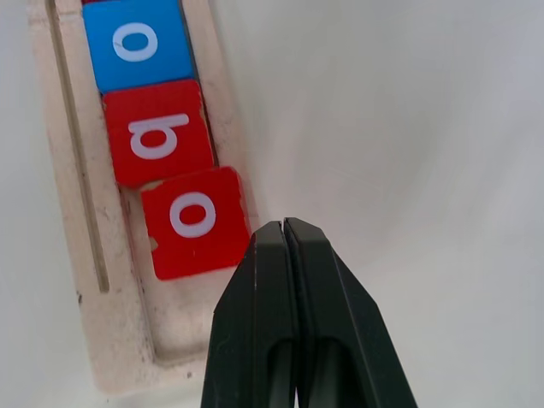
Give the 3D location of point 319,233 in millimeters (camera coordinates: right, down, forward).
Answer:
(12, 7, 86)

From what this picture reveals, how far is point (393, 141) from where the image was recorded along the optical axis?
13.5cm

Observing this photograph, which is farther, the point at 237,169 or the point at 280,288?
the point at 237,169

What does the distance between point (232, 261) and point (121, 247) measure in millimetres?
35

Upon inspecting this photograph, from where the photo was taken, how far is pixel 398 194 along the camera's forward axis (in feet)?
0.434

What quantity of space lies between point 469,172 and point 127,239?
131 mm

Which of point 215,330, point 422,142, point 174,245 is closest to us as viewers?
point 215,330

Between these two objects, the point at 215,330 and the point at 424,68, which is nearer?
the point at 215,330

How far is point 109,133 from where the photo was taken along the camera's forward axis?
0.350ft

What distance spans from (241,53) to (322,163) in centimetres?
5.3

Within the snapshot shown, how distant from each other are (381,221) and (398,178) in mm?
19

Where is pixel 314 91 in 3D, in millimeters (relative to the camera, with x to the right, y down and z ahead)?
(17, -45, 134)

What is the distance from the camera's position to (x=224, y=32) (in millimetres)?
133

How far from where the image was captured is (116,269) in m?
0.104

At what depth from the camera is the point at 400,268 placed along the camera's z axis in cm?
12.8

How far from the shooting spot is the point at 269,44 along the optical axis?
13.4 cm

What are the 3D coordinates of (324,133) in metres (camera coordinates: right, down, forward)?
(0.021, -0.028, 0.132)

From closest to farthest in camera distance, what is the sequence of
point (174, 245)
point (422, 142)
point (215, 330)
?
1. point (215, 330)
2. point (174, 245)
3. point (422, 142)

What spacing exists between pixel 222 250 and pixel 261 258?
0.034 meters

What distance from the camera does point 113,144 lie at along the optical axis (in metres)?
0.106

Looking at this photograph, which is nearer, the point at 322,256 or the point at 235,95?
the point at 322,256

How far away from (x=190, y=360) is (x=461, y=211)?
11.4cm

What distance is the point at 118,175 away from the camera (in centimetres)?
10.5
